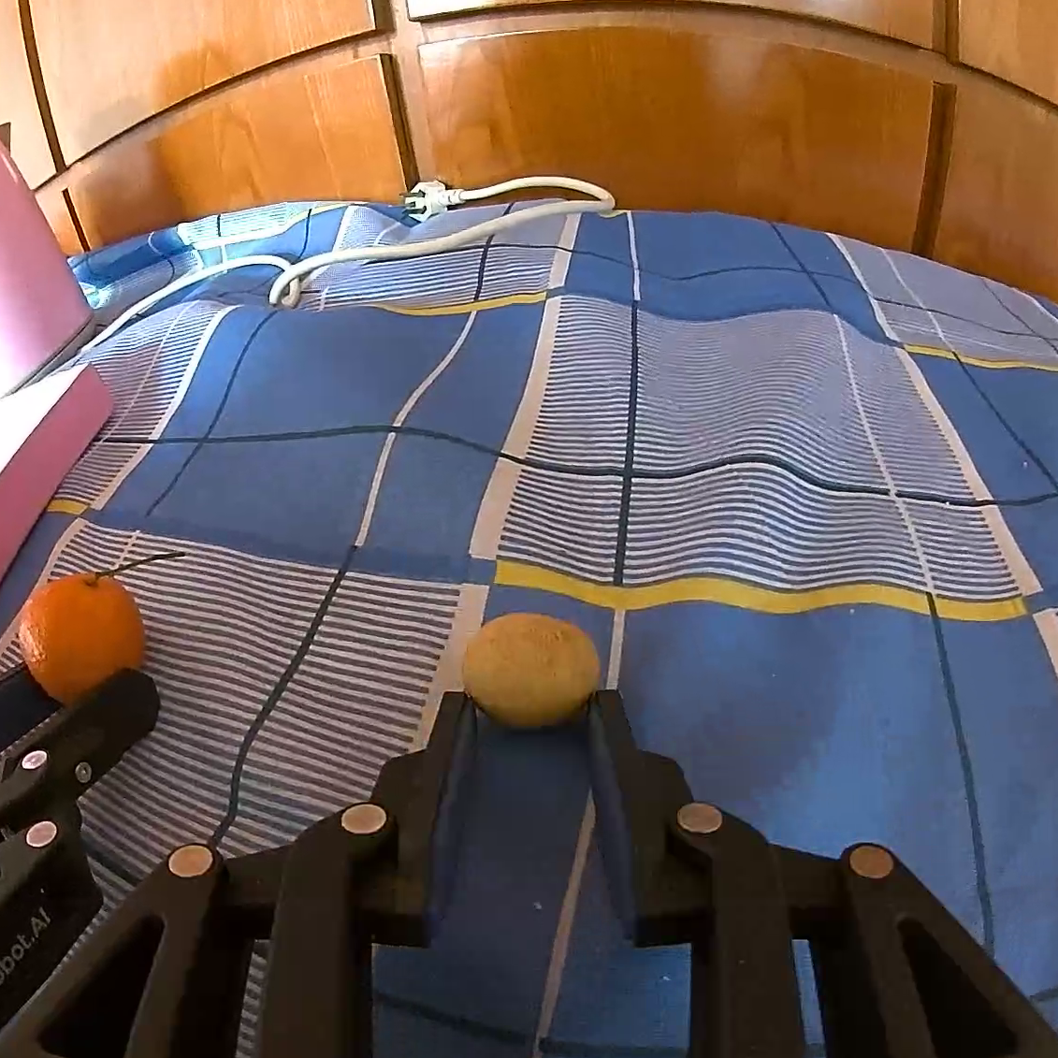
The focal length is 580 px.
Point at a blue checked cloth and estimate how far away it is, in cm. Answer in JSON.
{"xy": [903, 550], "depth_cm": 14.3}
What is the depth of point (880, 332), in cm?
23.2
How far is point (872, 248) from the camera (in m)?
0.290
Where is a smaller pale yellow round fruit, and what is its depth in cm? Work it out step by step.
Pixel: (529, 669)
Endpoints: (463, 670), (599, 670)
Size in the image = 599 - 463 = 136 px
Physical size ~ 2.9 cm
Distance from the camera = focal length * physical size / size in the image = 580 * 2.9 / 136 = 12.4 cm
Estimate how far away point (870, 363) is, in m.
0.207
